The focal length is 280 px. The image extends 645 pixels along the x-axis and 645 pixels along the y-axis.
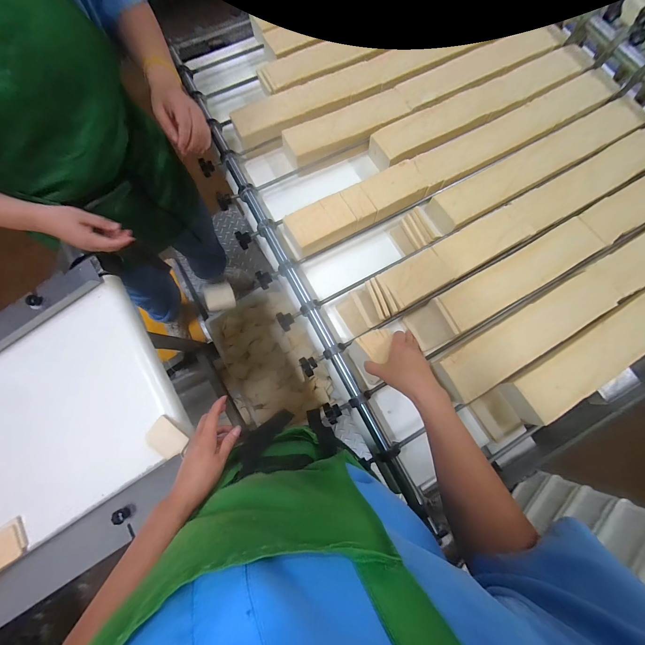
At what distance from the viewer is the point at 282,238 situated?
1.927ft

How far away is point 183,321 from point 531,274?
1434mm

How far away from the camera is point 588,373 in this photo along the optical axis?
451 mm

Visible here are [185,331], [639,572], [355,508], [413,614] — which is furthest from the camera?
[185,331]

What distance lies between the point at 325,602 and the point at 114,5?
0.888 m

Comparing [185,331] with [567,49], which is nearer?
[567,49]

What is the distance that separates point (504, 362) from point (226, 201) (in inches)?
23.71

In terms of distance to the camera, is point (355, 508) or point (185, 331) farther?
point (185, 331)

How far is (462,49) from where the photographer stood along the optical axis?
0.650 meters

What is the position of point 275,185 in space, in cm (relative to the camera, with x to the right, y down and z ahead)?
(-10.5, -30.8, 62.6)

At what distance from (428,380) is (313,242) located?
1.028ft

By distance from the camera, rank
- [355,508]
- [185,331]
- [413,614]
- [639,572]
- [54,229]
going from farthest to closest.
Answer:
[185,331] → [639,572] → [54,229] → [355,508] → [413,614]

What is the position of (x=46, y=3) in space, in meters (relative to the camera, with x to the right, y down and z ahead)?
(-0.417, -0.483, 0.421)

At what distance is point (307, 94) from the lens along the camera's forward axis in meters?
0.622

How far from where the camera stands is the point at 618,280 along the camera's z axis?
499mm

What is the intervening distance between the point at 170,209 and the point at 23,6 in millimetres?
486

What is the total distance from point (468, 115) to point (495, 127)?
6.3 centimetres

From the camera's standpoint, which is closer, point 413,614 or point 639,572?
point 413,614

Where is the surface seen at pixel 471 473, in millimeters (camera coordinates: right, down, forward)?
(171, 174, 319)

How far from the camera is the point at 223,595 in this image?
160 mm

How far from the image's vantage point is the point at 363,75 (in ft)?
2.061

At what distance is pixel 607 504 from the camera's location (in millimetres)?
1004

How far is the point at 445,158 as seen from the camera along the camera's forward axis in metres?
0.579
